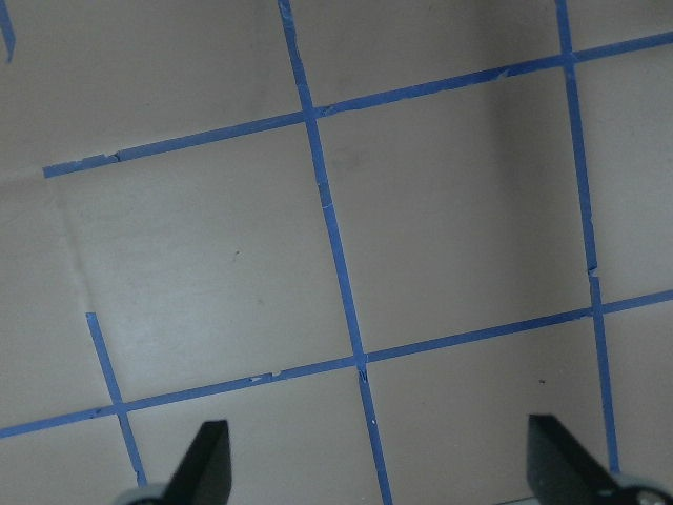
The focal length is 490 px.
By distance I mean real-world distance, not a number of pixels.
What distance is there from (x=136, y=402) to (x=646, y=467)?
53.7 cm

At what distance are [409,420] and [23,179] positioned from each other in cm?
43.8

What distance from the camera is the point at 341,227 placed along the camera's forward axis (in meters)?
0.461

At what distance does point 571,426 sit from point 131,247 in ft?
1.563

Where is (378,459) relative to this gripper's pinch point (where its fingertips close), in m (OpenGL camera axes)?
(0.026, -0.158, -0.346)

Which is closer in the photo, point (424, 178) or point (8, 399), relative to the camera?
point (424, 178)

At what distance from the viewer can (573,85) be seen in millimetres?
441

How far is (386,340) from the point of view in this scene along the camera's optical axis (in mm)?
482

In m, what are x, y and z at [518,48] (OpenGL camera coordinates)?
(0.158, 0.179, -0.434)

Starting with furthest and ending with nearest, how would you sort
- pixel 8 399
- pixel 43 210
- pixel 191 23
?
pixel 8 399
pixel 43 210
pixel 191 23

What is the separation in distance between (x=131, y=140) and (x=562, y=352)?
46.2 cm

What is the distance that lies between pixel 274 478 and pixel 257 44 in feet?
1.401

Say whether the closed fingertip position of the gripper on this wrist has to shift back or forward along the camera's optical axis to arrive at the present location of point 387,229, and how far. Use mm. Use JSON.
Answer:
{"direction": "forward", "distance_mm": 302}

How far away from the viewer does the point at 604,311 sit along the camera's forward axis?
480 mm

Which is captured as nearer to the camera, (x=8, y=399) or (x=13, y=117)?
(x=13, y=117)

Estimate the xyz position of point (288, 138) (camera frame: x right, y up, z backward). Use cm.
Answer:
(-4.9, 10.2, -44.5)

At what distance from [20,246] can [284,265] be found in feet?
0.821

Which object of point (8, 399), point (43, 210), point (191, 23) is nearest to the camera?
point (191, 23)

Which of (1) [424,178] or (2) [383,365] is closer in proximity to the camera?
(1) [424,178]

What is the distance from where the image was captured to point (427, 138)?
17.60 inches

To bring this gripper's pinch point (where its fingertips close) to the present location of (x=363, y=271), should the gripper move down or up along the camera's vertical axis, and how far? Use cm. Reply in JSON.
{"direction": "up", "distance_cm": 3.8}

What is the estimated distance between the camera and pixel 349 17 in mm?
427

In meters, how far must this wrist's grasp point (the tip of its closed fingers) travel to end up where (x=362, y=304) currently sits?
0.315

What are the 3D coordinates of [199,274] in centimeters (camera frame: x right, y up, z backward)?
(-13.7, -2.4, -46.6)

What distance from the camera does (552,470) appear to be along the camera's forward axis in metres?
0.128

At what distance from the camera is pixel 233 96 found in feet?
1.434

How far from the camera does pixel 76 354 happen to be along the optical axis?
479 mm
